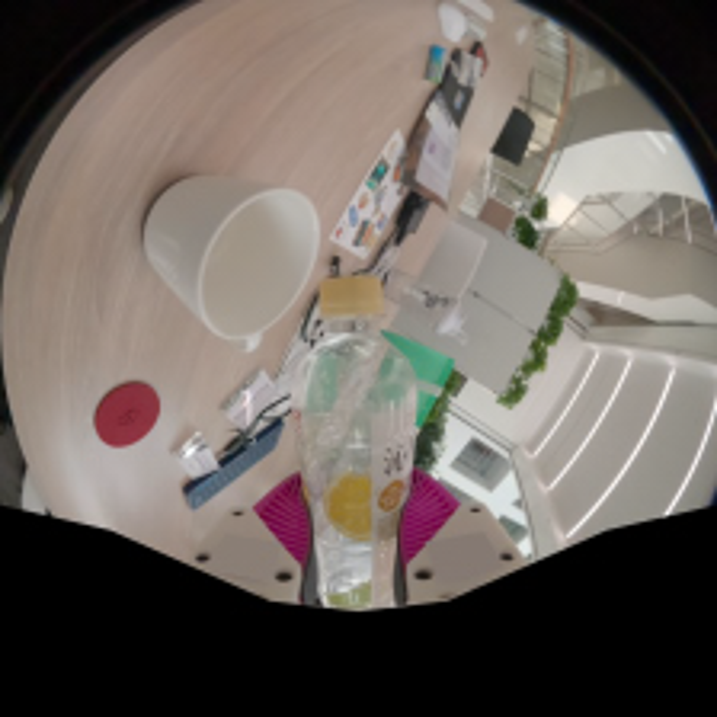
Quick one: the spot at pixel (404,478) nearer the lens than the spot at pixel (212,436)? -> Yep.
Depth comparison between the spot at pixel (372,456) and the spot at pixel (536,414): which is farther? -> The spot at pixel (536,414).
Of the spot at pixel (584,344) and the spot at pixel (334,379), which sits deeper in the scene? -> The spot at pixel (584,344).
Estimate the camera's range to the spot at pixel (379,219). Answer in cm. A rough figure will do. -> Around 45 cm.
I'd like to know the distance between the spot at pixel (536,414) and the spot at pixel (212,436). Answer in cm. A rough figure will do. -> Around 847 cm.
